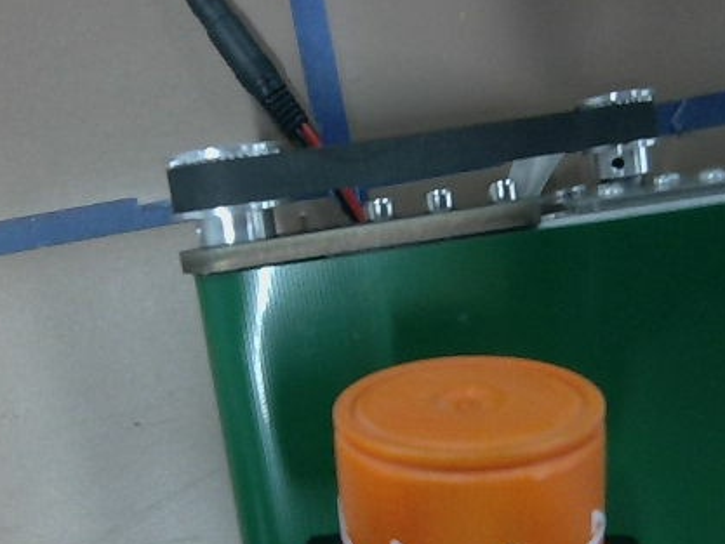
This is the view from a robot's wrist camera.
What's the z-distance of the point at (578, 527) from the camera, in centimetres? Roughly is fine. I'd estimate 13 centimetres.
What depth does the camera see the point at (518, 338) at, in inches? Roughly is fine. Approximately 7 inches.
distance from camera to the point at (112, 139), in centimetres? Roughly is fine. About 25 centimetres.
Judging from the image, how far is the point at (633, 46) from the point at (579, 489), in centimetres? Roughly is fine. Straight line: 16 centimetres.
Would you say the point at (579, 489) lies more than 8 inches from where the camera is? nope
